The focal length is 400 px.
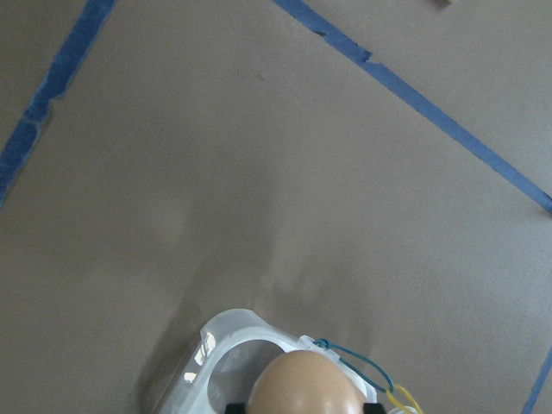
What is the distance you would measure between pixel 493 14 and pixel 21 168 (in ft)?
0.952

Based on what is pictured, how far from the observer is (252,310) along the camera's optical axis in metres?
0.224

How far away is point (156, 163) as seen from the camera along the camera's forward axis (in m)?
0.196

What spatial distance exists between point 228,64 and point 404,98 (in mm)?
110

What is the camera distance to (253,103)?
21.0cm

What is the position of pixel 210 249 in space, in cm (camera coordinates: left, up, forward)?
(3.5, -2.1, 21.1)

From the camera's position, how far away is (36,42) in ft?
0.566

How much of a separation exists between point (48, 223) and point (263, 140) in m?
0.111

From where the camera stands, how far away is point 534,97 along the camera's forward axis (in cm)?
28.4

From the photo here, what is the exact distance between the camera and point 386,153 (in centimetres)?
24.4

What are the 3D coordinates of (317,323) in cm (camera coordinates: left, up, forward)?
(-2.5, -6.9, 24.0)

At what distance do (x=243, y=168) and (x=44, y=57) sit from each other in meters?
0.102

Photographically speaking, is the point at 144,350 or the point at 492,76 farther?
the point at 492,76

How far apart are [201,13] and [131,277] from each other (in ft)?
0.439

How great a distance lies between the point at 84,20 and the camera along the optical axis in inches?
7.00

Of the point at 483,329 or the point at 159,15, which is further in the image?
the point at 483,329

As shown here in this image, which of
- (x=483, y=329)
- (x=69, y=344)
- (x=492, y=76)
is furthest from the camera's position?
(x=483, y=329)

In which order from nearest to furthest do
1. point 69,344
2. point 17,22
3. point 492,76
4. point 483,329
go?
point 17,22, point 69,344, point 492,76, point 483,329

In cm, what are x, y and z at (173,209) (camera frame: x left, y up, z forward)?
(5.2, 0.0, 20.2)

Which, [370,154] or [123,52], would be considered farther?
[370,154]

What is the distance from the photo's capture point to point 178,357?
0.211 m

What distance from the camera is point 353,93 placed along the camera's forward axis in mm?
231

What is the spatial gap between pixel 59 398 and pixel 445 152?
259mm
